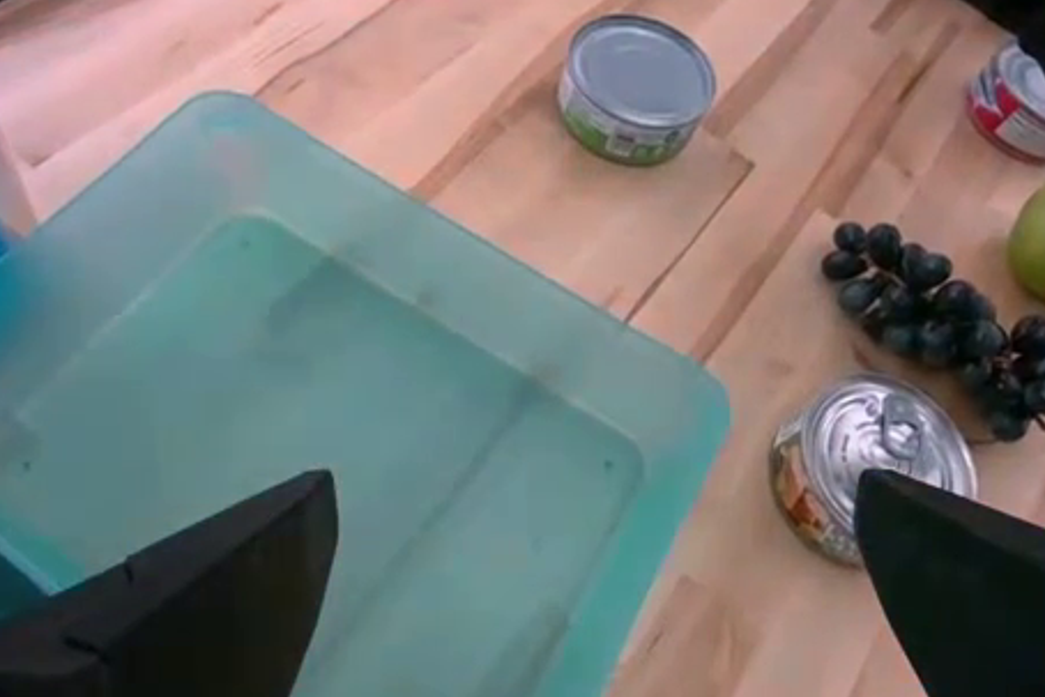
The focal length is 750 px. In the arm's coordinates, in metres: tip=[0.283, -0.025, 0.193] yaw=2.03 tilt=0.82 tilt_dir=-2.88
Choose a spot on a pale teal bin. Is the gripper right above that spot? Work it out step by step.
Pale teal bin: at (275, 327)
Where the gripper would land: (449, 644)
Error right in the picture: about -0.087 m
Error up in the picture: about 0.133 m
Picture right, in the arm's axes = (cos(yaw), sin(yaw)) = (cos(2.03), sin(2.03)) = (-0.443, 0.896)
Picture up, in the arm's axes = (-sin(yaw), cos(yaw)) = (-0.896, -0.443)
Move = error right * picture right + error up * picture up = -0.087 * (-0.443, 0.896) + 0.133 * (-0.896, -0.443) = (-0.081, -0.137) m
New position = tip + move = (0.283, -0.025) + (-0.081, -0.137) = (0.202, -0.162) m
Length of the move = sqrt((-0.081)^2 + (-0.137)^2) = 0.159 m
Lined up (within 0.02 m)? 0.159 >= 0.02, so no
